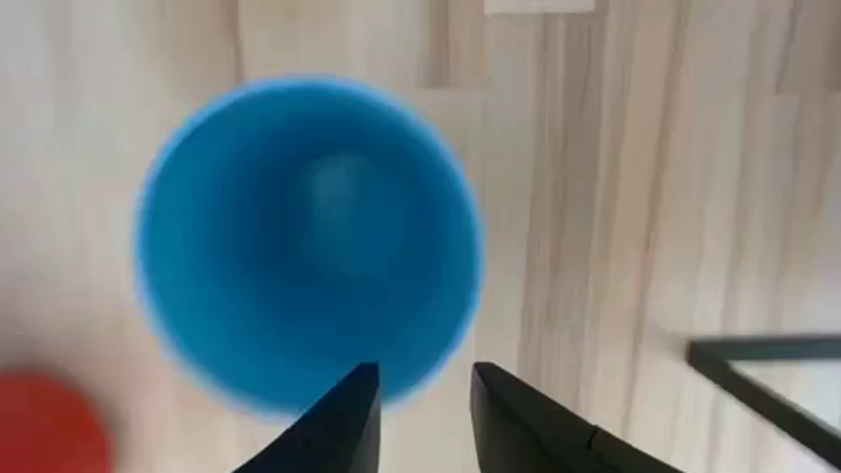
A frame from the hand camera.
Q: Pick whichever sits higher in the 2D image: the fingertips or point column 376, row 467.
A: the fingertips
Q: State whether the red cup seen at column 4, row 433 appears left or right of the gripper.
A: left
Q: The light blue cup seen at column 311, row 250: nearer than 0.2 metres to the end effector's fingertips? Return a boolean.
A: true
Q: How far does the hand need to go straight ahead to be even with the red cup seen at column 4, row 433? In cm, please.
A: 6.4 centimetres
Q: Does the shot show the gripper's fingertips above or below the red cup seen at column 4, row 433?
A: above
